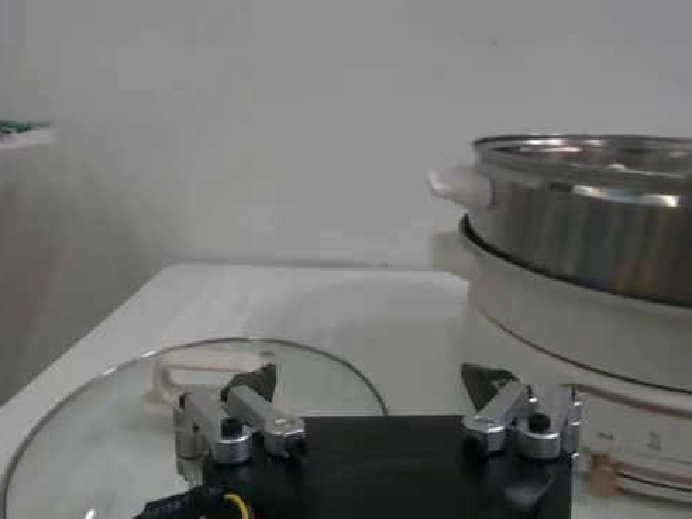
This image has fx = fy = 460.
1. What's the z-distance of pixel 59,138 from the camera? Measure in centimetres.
68.8 centimetres
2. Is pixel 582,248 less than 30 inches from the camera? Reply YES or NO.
YES
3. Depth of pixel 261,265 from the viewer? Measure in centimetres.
72.3 centimetres
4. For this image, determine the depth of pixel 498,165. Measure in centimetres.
33.4 centimetres
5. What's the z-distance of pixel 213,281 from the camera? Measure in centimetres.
66.6 centimetres
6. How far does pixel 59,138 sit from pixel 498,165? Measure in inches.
25.7 inches
